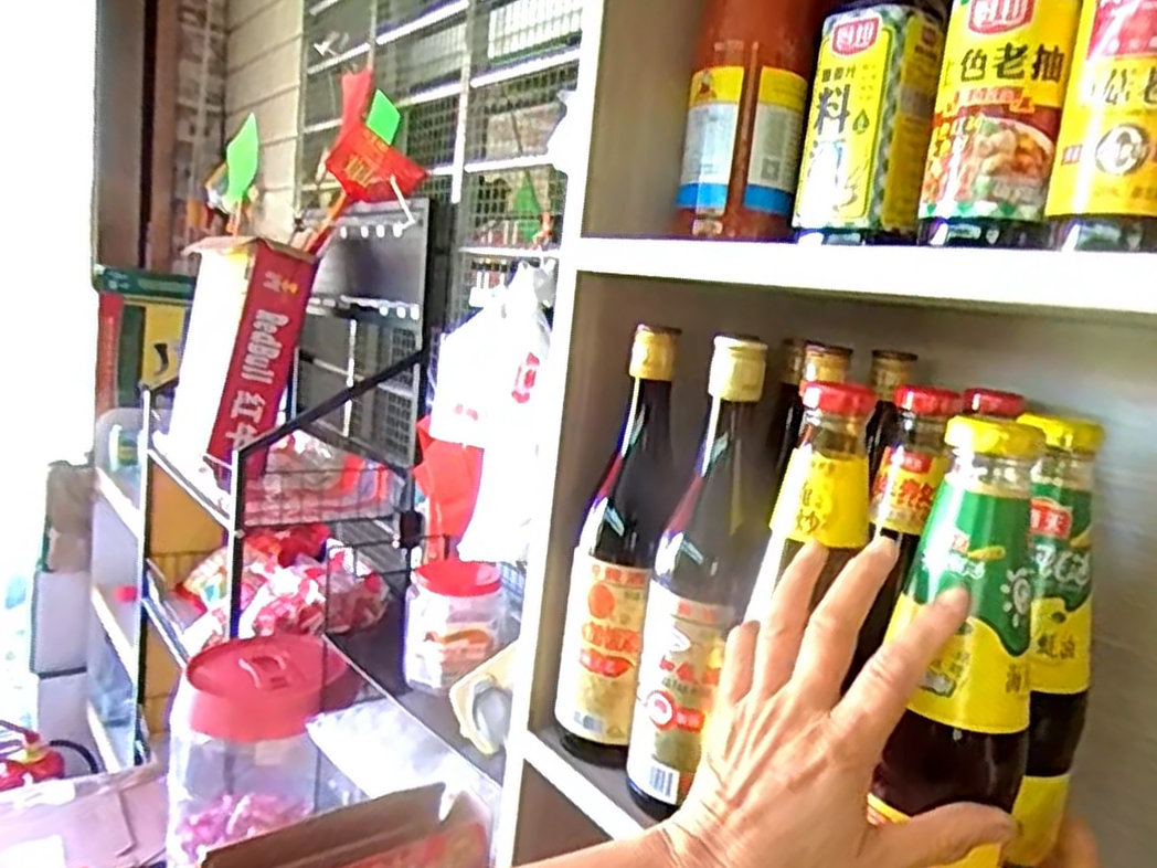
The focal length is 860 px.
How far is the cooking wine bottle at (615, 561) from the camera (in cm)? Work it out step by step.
Edges: (657, 326), (583, 739)
Physical size ≈ 26.7 cm
Apparent size = √((657 - 583)² + (739 - 326)²) = 420 px
Depth = focal length × physical size / apparent size = 860 × 26.7 / 420 = 54.7 cm
